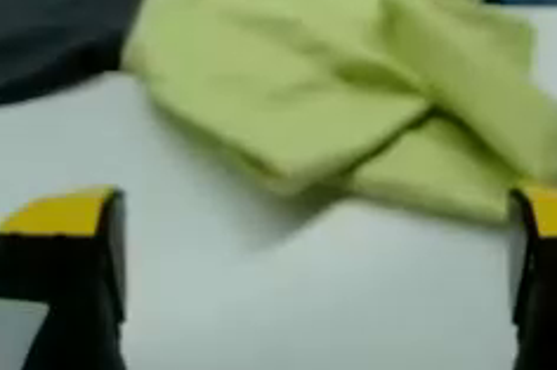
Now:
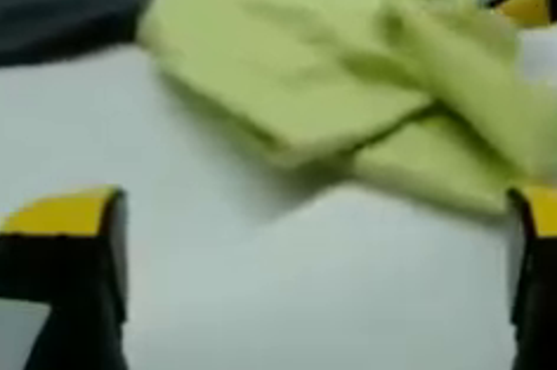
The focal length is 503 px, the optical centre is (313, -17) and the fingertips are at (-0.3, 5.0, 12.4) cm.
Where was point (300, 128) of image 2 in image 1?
[296, 148]
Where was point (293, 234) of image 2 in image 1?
[291, 256]
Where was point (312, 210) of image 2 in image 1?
[311, 232]
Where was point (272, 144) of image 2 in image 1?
[268, 170]
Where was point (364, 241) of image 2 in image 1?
[364, 256]
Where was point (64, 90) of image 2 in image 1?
[51, 126]
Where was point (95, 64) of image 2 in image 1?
[82, 96]
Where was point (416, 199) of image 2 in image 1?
[417, 210]
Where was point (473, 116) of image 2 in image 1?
[472, 119]
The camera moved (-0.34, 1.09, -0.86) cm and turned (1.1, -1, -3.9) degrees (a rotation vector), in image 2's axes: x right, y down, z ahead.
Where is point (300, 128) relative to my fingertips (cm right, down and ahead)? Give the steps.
In image 1: (296, 148)
Lens distortion: too large to triangulate
Depth ≈ 21.6 cm
Right of the camera ≈ -0.6 cm
Down from the camera ≈ 6.5 cm
From the fingertips = (right, down, depth) − fingertips = (-0.6, 6.5, 21.6) − (-0.3, 5.0, 12.4) = (-0.3, 1.5, 9.2) cm
Is that point where the fingertips would close? no
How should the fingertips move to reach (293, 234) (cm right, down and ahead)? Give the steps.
In image 1: (291, 256)
Lens distortion: too large to triangulate
Depth ≈ 18.0 cm
Right of the camera ≈ -0.8 cm
Down from the camera ≈ 9.9 cm
From the fingertips = (right, down, depth) − fingertips = (-0.8, 9.9, 18.0) − (-0.3, 5.0, 12.4) = (-0.5, 4.9, 5.6) cm
Is that point where the fingertips would close? no
